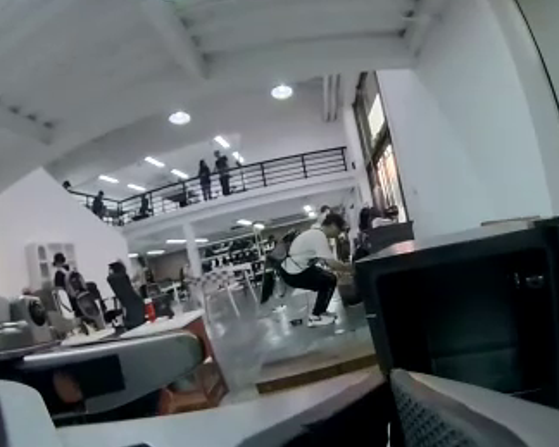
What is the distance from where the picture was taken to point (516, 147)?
1.104 meters

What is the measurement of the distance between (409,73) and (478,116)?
4.659 feet

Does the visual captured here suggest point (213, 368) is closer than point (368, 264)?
No

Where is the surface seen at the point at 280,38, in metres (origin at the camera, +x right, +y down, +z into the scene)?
(-0.112, -1.771, 2.359)

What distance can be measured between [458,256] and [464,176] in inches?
74.46

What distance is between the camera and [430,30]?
1.864 metres

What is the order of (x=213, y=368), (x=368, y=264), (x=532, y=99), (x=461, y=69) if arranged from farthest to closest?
(x=213, y=368)
(x=461, y=69)
(x=532, y=99)
(x=368, y=264)

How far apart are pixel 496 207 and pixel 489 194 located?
0.405 feet

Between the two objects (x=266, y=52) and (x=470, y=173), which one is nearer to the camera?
(x=470, y=173)

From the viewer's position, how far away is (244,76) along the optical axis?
2.557 meters

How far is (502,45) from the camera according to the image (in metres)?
1.032

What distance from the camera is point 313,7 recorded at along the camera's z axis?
77.84 inches

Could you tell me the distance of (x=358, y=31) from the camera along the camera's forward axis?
2.287 metres

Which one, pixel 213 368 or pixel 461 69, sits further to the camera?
pixel 213 368

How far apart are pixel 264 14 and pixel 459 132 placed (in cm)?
195.6

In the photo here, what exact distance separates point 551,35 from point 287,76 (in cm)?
224.7

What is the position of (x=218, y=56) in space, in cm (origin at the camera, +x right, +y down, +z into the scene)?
(-70.5, -163.5, 253.4)

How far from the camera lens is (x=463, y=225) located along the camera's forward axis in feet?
6.263

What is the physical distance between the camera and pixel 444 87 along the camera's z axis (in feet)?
6.072

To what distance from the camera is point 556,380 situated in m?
0.255

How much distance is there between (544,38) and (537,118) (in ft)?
1.868

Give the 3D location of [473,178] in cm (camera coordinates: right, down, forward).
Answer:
(147.7, -39.2, 164.3)

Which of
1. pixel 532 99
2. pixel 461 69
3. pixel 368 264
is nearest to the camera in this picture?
pixel 368 264
